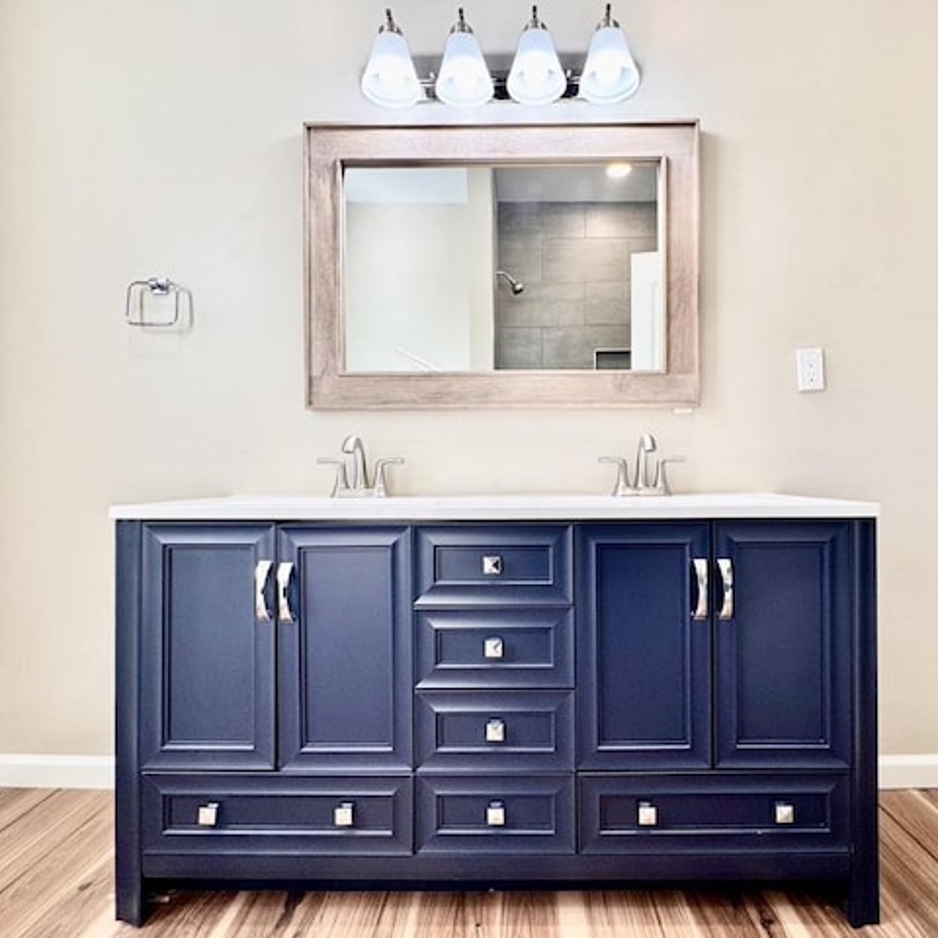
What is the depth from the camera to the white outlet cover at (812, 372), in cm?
207.0
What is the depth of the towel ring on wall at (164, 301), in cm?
209.6
